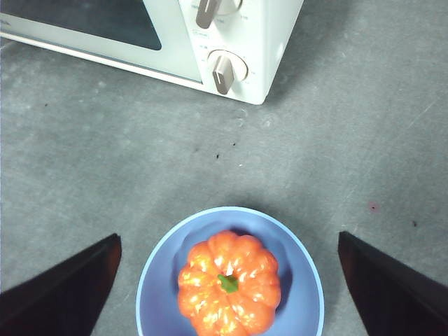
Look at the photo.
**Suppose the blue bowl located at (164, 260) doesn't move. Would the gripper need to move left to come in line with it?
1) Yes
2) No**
1)

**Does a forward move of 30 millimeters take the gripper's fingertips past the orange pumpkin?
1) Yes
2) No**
2)

